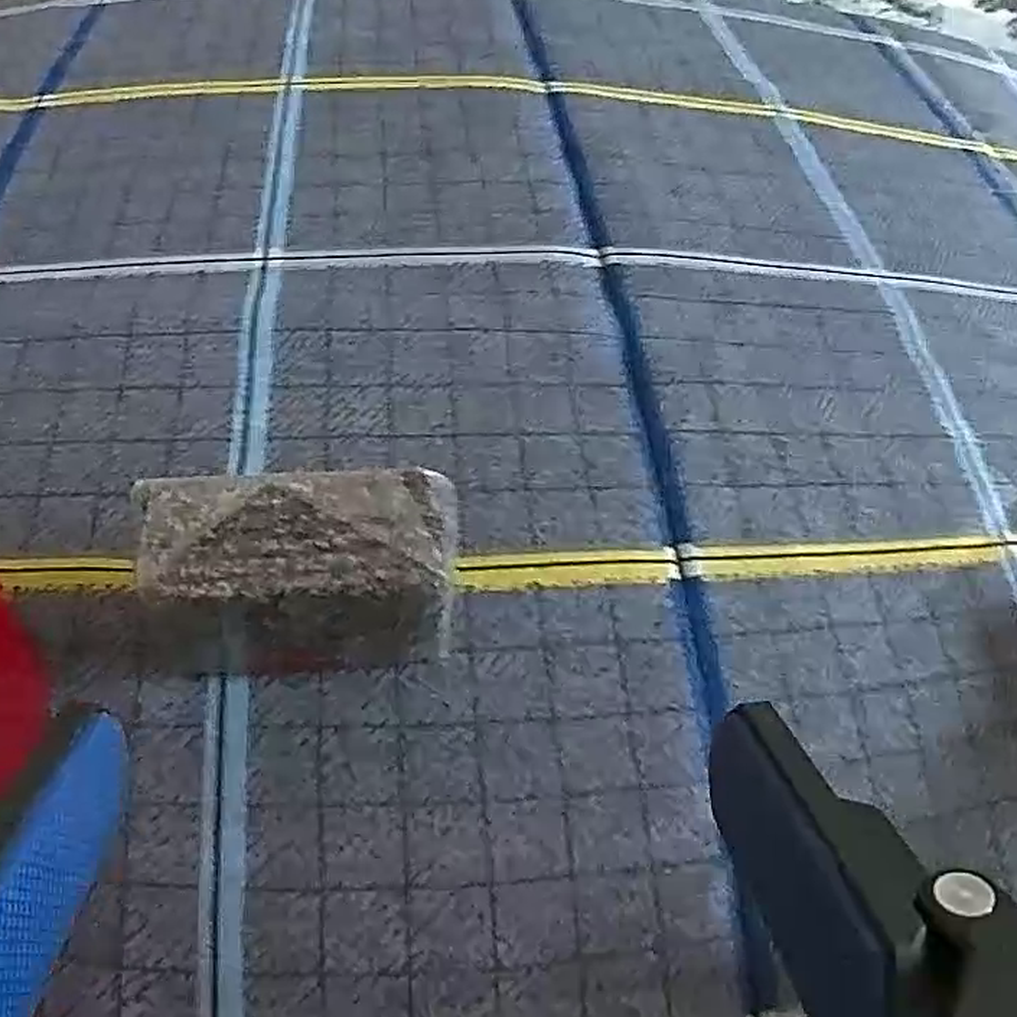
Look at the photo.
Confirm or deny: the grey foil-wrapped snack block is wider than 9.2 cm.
Nope
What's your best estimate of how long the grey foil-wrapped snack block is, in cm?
About 5.8 cm
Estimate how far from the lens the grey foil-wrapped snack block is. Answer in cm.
About 15.9 cm
